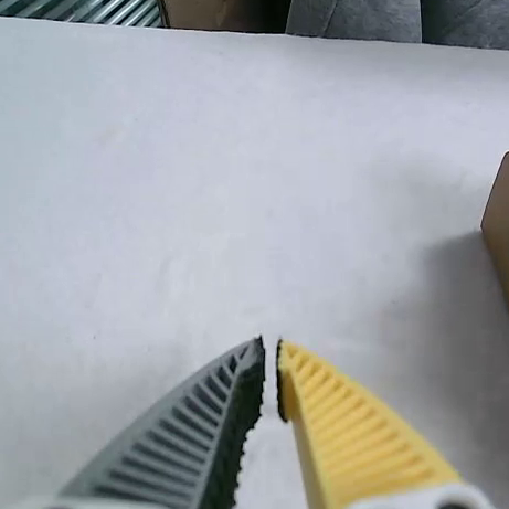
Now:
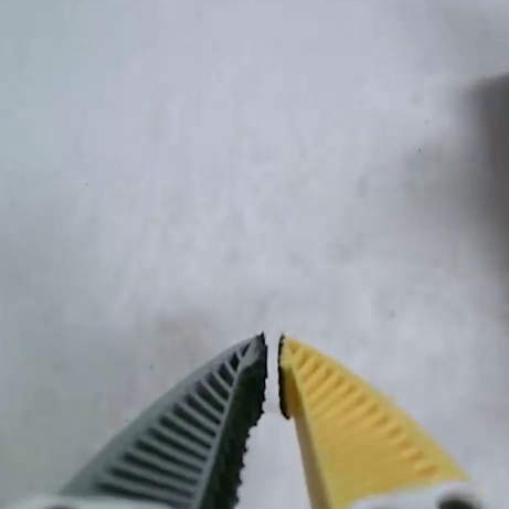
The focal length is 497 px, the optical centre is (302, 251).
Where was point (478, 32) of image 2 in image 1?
[438, 199]
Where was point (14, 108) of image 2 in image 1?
[34, 269]
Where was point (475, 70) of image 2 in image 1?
[437, 231]
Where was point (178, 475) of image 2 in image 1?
on the gripper
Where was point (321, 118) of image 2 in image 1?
[306, 273]
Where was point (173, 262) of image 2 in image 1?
hidden
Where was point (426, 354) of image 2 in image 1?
hidden
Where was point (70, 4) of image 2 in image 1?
[91, 180]
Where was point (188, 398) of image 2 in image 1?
on the gripper
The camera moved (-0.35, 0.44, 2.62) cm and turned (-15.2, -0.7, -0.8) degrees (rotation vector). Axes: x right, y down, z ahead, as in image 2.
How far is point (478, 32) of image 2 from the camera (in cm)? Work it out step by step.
Same point in image 1: (438, 199)
Lens distortion: small
With the camera's turn undone = (438, 199) rotated by (15.2, 0.7, 0.8) degrees = (456, 60)
Disparity in y = 60 - 32 = 28 px
Pixels from centre = 60 - 251 = -191 px
Depth = (focal length * move down - pixels from centre * move ahead) / disparity = (497 * 0.44 - (-191) * 2.62) / 28 = (218.68 - (-500.42)) / 28 = 719.1 / 28 = 25.7 cm
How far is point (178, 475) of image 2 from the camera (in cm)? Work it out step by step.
Same point in image 1: it moves with the camera, so can't triangulate
Depth by eye: about 8.7 cm
